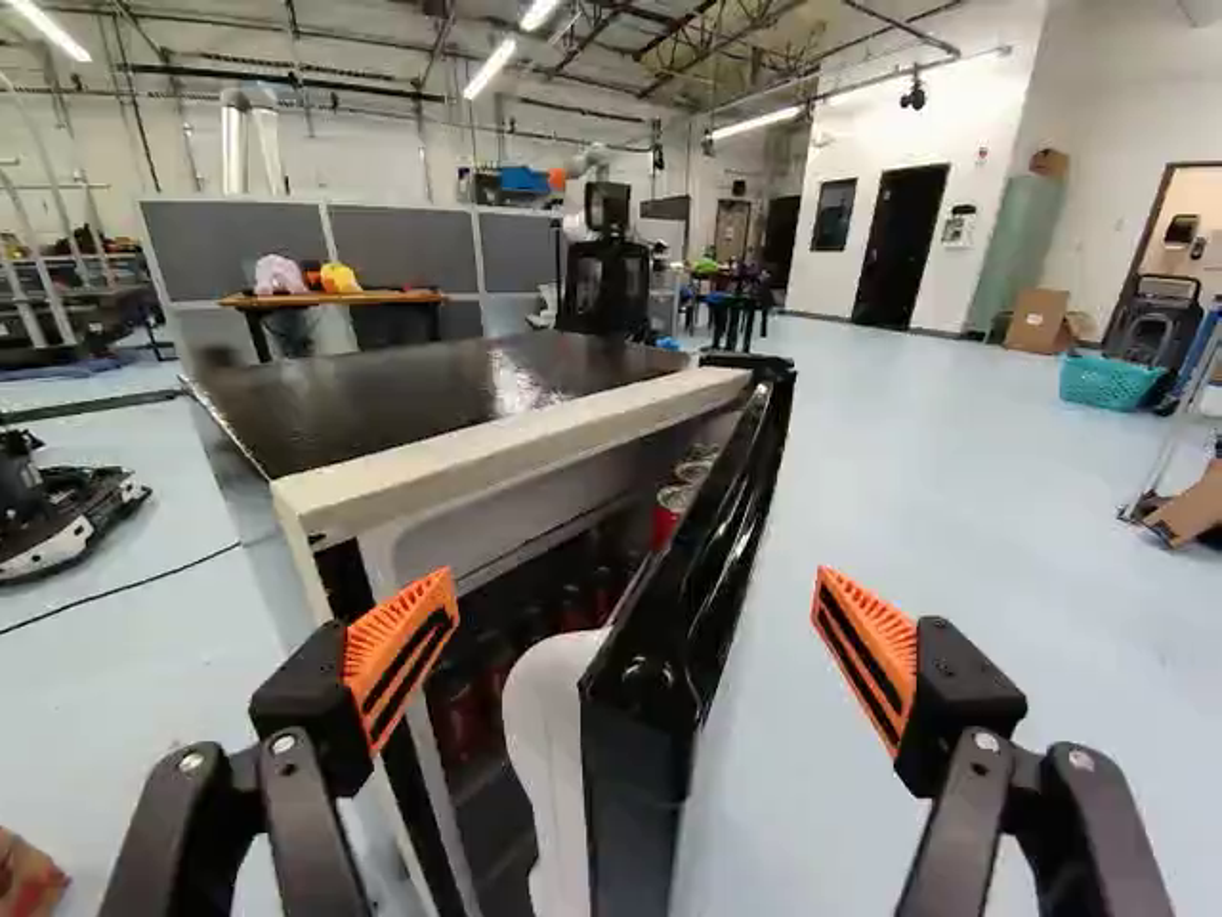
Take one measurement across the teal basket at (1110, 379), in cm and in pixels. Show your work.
Actual size ~ 35.4 cm
Edge pixels: (1105, 410), (1114, 359)
Size in pixels = sqrt((1114 - 1105)**2 + (410 - 359)**2) = 52 px
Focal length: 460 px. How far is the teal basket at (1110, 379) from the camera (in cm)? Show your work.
Depth = focal length * actual size / size in pixels = 460 * 35.4 / 52 = 313.2 cm
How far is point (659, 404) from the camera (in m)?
0.383
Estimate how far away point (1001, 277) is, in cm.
512.0
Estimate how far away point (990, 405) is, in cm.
327.4
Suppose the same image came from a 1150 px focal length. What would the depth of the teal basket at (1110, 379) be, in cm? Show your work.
Depth = focal length * actual size / size in pixels = 1150 * 35.4 / 52 = 782.9 cm
